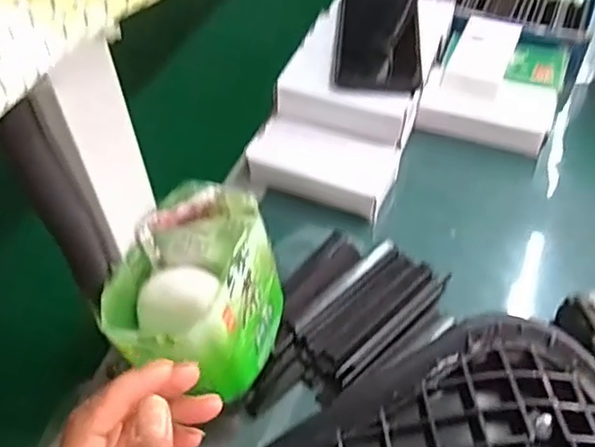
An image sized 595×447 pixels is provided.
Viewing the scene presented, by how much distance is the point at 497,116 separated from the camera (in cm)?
57.3

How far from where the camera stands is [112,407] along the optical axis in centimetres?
25.5

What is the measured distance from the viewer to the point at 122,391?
10.08 inches

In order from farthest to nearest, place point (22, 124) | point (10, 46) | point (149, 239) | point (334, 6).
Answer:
1. point (334, 6)
2. point (149, 239)
3. point (22, 124)
4. point (10, 46)

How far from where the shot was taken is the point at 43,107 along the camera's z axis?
10.61 inches

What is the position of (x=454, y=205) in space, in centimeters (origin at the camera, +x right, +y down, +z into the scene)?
(16.2, -1.9, 62.5)

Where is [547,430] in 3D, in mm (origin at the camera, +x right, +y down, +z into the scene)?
(146, 121, 353)

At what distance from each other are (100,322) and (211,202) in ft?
0.315

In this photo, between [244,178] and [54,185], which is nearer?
[54,185]

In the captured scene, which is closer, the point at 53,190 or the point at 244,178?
the point at 53,190

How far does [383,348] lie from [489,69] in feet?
1.012

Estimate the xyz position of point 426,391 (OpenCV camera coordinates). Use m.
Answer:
(0.078, 0.102, 0.368)

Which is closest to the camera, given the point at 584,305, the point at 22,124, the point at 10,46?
the point at 10,46

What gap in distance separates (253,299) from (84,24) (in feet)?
0.601

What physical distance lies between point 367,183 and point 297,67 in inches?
5.25

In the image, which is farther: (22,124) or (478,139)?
(478,139)

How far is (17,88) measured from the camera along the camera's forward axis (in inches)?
8.48

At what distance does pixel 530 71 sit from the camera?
627 millimetres

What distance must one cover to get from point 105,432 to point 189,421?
4.5cm

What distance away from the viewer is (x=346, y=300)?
0.467 meters

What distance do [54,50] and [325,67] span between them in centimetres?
36.9

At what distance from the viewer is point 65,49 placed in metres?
0.246

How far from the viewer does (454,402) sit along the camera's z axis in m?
0.369
